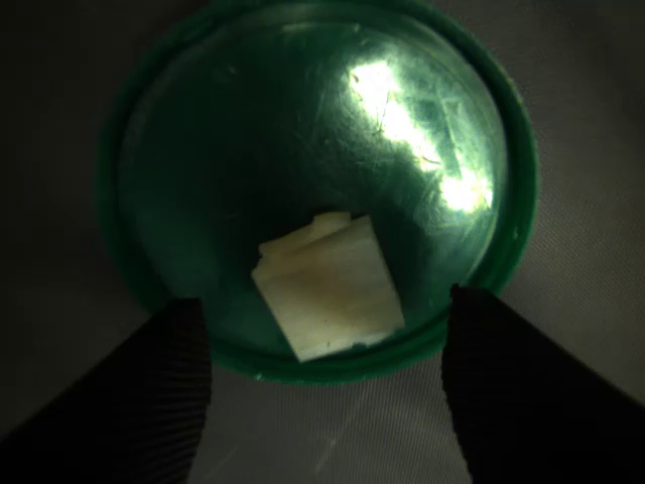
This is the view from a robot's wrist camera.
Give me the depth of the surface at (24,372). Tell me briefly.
Seen from the camera, the surface at (24,372) lies at a depth of 16.4 cm.
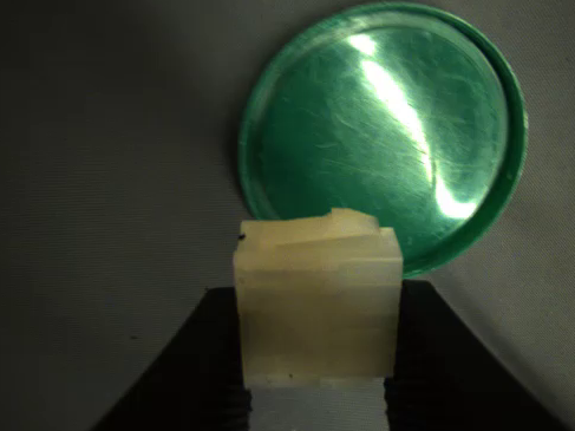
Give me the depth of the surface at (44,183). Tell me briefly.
Seen from the camera, the surface at (44,183) lies at a depth of 22.9 cm.
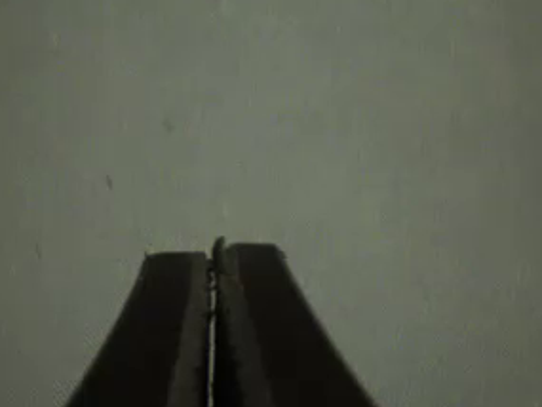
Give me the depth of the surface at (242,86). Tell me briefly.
Seen from the camera, the surface at (242,86) lies at a depth of 27.9 cm.
